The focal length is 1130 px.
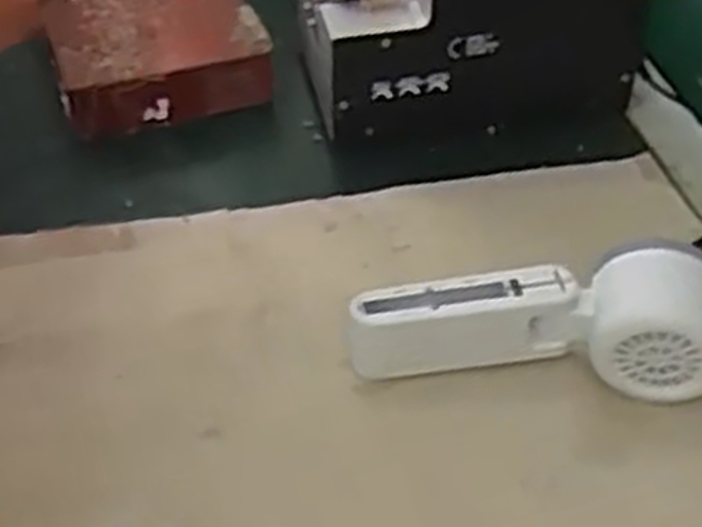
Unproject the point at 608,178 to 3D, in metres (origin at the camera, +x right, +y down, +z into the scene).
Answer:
(0.144, -0.049, 0.652)

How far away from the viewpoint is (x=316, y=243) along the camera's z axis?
0.606 m

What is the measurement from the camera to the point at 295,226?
618mm

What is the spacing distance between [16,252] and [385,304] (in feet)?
0.687

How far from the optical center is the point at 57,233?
60.6 cm

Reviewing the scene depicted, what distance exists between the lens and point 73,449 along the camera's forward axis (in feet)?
1.672

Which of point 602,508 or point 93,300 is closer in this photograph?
point 602,508

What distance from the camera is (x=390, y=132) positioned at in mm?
675

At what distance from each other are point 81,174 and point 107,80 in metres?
0.060

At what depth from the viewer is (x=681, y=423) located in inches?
20.95

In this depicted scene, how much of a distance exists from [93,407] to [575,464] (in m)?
0.219

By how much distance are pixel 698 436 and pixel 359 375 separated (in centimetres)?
15.2

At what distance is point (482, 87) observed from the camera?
0.662 metres

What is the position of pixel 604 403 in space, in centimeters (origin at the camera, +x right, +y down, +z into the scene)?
(11.4, 6.3, 53.7)

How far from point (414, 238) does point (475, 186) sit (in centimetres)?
5.6

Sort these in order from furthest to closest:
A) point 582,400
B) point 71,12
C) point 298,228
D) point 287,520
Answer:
1. point 71,12
2. point 298,228
3. point 582,400
4. point 287,520

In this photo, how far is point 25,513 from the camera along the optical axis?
1.581 ft

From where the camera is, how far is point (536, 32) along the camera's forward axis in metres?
0.641

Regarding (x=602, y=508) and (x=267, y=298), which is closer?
(x=602, y=508)

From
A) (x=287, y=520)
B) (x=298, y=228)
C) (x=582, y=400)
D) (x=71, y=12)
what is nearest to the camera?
(x=287, y=520)

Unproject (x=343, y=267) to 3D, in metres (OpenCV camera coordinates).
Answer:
(-0.004, 0.002, 0.593)

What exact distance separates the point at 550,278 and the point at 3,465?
0.263 m

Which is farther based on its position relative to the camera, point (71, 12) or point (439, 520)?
point (71, 12)
